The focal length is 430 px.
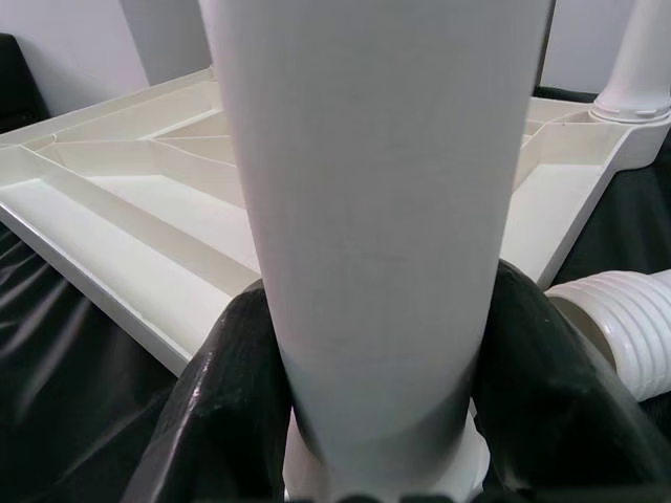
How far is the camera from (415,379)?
6.1cm

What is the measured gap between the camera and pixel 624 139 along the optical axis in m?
0.284

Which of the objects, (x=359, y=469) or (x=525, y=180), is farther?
(x=525, y=180)

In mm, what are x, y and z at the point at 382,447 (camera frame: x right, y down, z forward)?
(8, 33, 69)

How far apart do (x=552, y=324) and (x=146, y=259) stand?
218 mm

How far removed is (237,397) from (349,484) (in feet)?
0.115

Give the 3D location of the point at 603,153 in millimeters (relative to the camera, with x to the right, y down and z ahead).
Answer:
(195, -67, 307)

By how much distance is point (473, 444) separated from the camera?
8.1 centimetres

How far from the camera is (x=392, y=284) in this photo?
0.176 ft

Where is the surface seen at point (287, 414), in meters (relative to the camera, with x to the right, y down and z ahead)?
(-0.008, 0.027, 0.068)

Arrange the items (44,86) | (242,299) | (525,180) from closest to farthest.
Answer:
(242,299), (525,180), (44,86)

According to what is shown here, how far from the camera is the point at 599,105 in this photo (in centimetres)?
30.4

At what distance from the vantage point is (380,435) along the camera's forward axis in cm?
6.7

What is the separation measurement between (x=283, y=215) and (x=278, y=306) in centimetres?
1.4

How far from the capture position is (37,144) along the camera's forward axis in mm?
309

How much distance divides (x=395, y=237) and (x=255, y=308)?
0.028 m

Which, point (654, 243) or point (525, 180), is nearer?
point (654, 243)

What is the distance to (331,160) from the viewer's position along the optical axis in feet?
0.164

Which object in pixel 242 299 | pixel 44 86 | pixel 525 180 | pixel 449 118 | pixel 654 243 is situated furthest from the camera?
pixel 44 86

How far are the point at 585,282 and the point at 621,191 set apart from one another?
152 millimetres

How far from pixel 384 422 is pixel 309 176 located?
4.0cm

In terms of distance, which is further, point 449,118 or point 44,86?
point 44,86

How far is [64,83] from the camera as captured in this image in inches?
31.92
